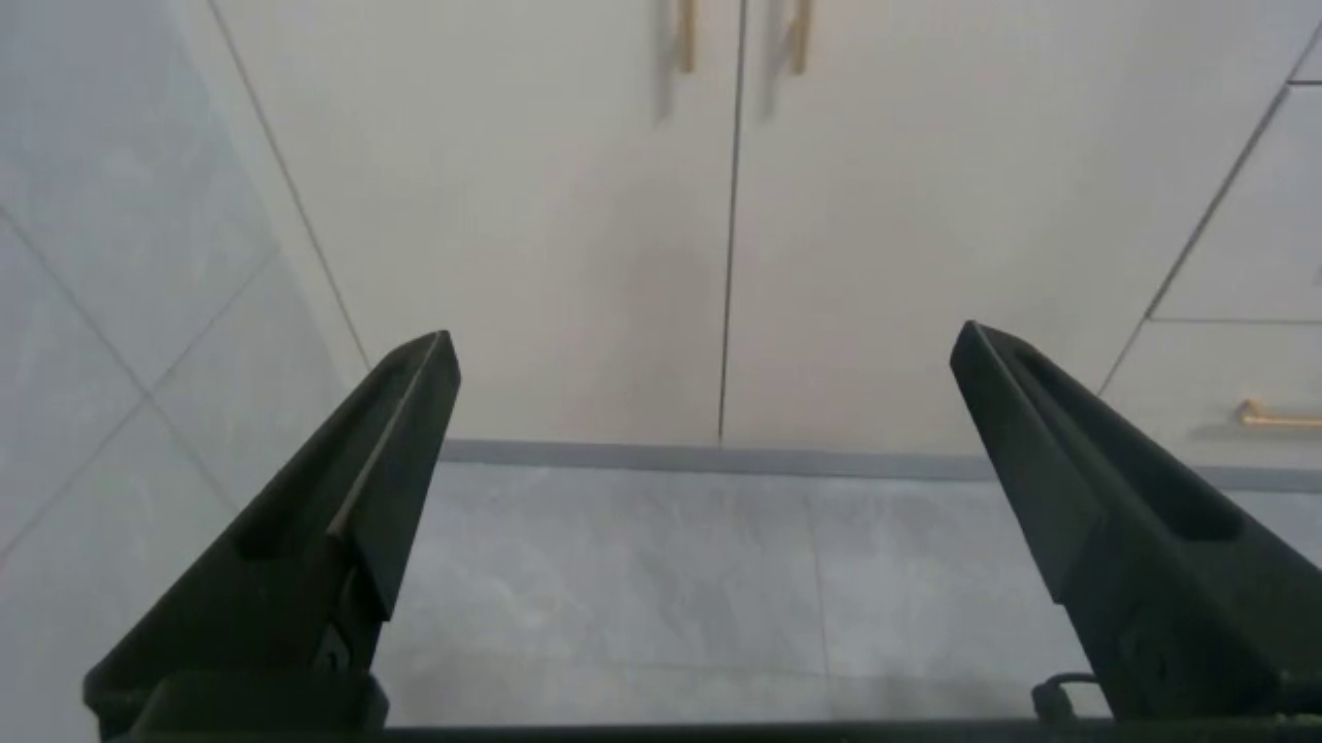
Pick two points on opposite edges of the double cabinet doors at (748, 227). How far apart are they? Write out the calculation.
True size ≈ 79.4 cm
Endpoints: (310, 227), (1192, 227)
Apparent size = 1192 − 310 = 882 px
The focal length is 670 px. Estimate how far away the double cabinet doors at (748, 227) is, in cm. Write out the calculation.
Depth = focal length × true size ÷ apparent size = 670 × 79.4 ÷ 882 = 60.3 cm
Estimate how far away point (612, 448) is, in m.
0.848
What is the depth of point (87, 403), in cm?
44.4
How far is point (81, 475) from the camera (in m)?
0.441
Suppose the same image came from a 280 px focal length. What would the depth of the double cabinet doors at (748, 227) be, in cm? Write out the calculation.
Depth = focal length × true size ÷ apparent size = 280 × 79.4 ÷ 882 = 25.2 cm
